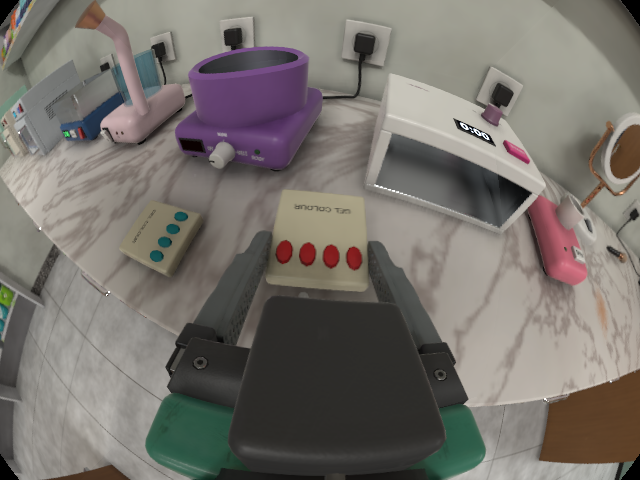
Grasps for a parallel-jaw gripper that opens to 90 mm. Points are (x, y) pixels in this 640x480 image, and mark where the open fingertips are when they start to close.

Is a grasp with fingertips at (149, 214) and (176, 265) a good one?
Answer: No

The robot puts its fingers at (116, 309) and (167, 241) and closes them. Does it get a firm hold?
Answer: No

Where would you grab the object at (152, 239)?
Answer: [[141, 273], [180, 205]]

